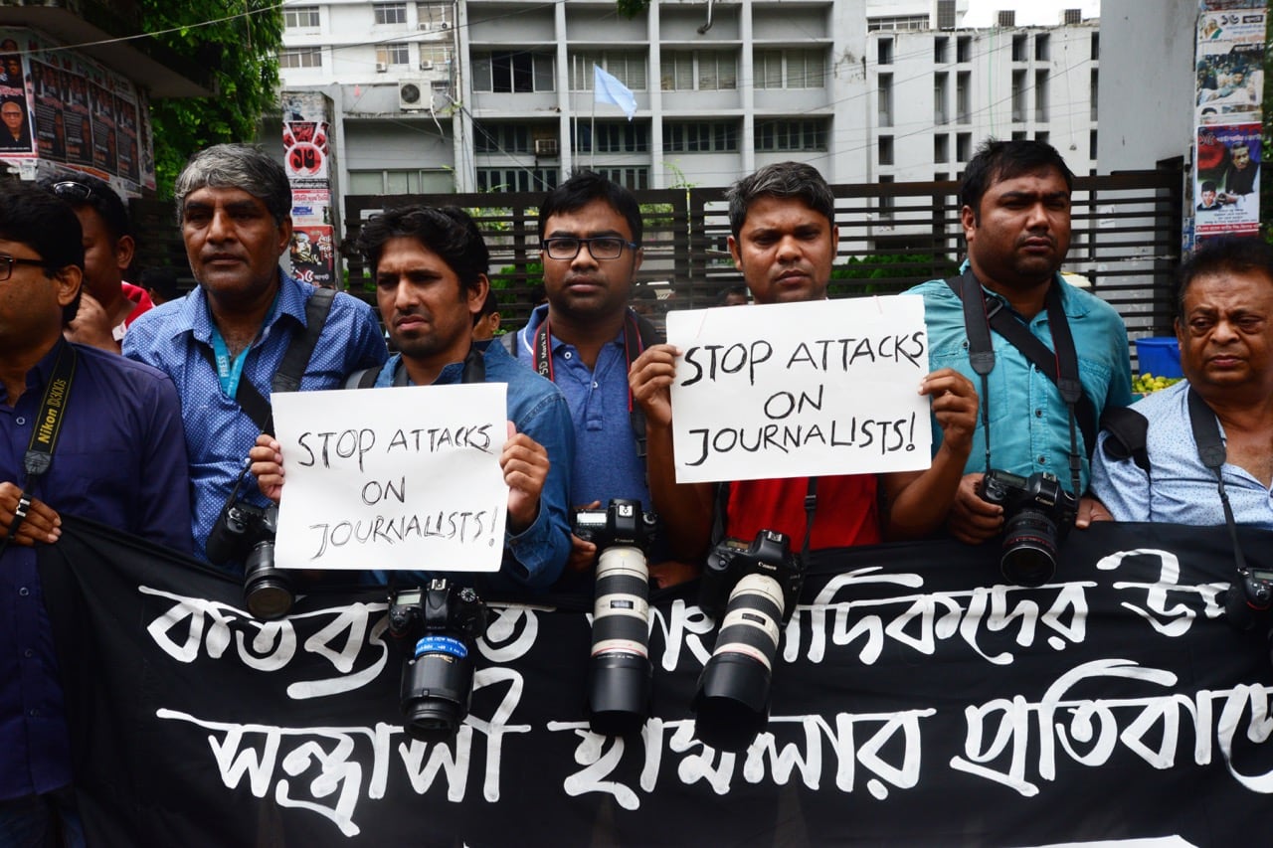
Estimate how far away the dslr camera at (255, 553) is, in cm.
237.7
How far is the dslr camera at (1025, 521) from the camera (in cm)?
232.6
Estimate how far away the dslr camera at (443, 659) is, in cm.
216.0
